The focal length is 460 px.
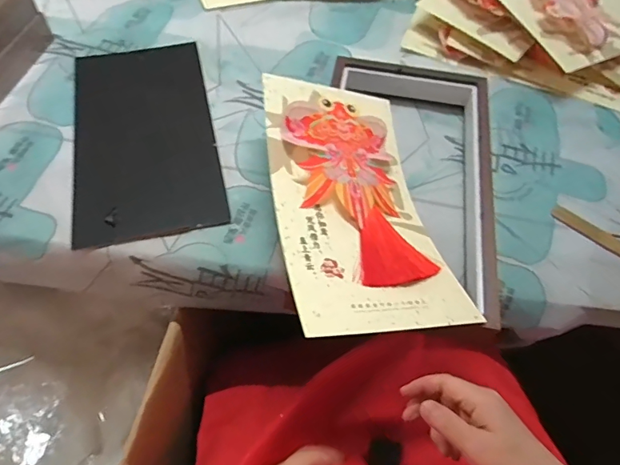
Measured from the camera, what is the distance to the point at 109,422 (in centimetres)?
67.0

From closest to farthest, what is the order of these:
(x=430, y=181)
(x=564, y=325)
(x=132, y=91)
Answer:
(x=564, y=325) → (x=430, y=181) → (x=132, y=91)

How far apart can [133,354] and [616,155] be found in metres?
0.732

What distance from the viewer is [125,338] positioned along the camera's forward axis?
67.9cm

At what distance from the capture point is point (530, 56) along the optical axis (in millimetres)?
667

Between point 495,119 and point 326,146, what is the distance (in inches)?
10.74

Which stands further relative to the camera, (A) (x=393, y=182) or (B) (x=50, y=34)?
(B) (x=50, y=34)

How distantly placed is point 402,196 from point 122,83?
1.350 ft

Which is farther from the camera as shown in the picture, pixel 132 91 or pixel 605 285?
pixel 132 91

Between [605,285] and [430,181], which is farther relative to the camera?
[430,181]

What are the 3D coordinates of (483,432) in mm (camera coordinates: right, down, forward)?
(138, 159, 371)

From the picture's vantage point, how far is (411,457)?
49.7 centimetres

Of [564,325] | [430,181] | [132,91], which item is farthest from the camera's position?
[132,91]

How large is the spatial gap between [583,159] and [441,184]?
251 mm

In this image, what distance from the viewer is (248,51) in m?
0.691

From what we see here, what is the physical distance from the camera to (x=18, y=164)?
0.559 m

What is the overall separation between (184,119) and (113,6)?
0.299m

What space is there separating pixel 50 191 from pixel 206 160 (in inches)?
7.10

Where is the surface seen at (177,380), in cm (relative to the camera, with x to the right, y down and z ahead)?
(-15.7, 17.5, 55.1)

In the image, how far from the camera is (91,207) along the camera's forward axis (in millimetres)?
521

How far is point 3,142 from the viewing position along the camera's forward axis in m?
0.575

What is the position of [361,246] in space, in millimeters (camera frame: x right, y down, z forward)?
(51, 14, 463)

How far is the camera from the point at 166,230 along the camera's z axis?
51.5 cm
